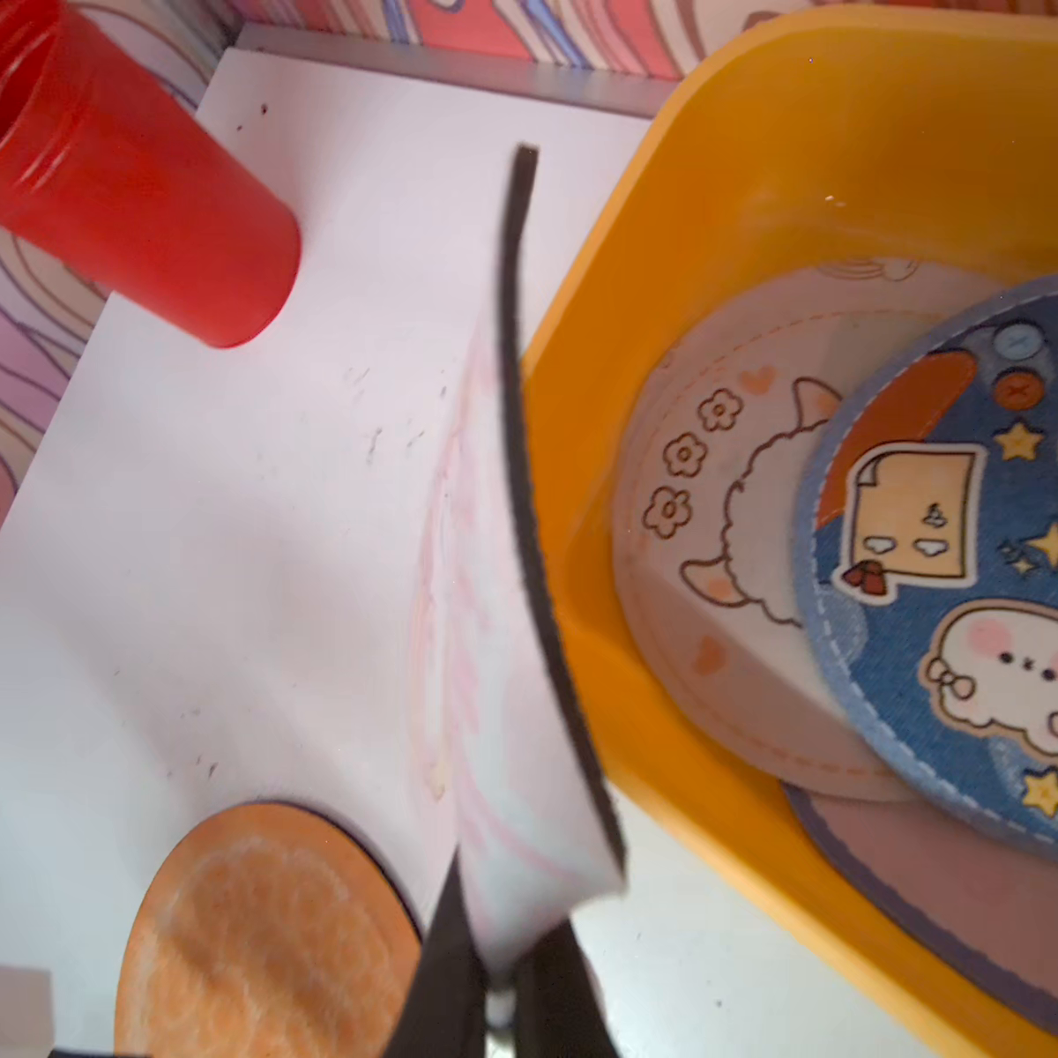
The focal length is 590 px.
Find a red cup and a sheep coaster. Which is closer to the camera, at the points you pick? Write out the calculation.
Red cup: at (102, 173), depth ≈ 28.9 cm
Sheep coaster: at (717, 514), depth ≈ 25.5 cm
Comparison: 25.5 < 28.9
Closer to the camera: sheep coaster
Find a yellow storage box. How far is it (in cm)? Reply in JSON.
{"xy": [880, 136], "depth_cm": 23.0}
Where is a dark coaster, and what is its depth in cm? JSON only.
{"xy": [973, 917], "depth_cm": 18.2}
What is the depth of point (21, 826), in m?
0.396
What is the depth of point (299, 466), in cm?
36.4
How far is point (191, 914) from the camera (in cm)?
32.6
